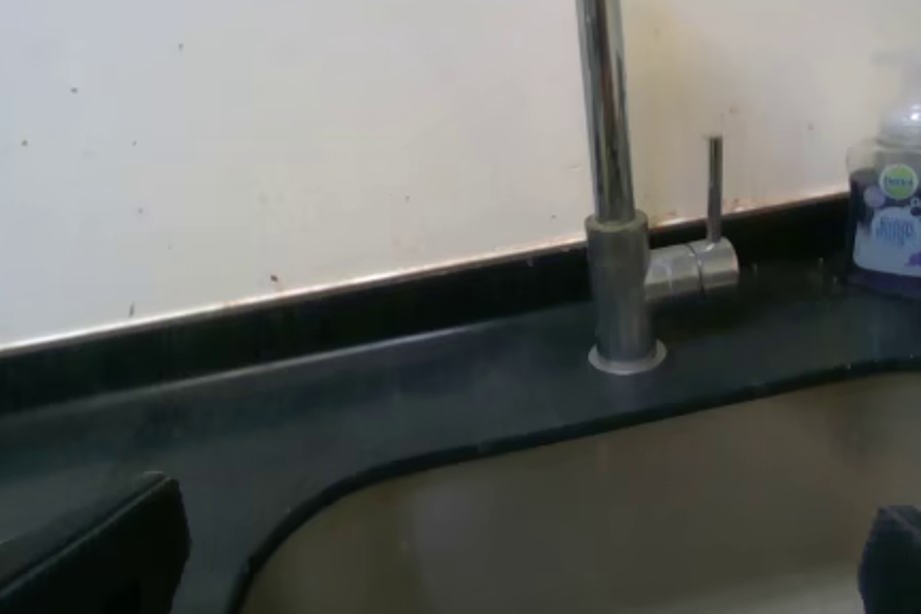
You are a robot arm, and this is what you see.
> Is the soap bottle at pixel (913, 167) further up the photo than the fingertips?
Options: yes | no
yes
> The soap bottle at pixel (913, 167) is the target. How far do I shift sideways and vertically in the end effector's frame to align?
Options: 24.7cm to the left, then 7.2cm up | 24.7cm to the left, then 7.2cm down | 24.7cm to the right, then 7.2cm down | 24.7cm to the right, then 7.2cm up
24.7cm to the right, then 7.2cm down
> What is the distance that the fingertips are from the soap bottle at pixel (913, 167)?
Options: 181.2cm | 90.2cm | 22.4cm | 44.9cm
44.9cm
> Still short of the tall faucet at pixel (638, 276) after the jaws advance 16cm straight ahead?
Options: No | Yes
Yes
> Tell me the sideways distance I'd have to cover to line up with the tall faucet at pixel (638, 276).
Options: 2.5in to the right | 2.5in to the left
2.5in to the right
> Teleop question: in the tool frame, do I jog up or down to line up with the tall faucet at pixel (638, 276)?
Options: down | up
down
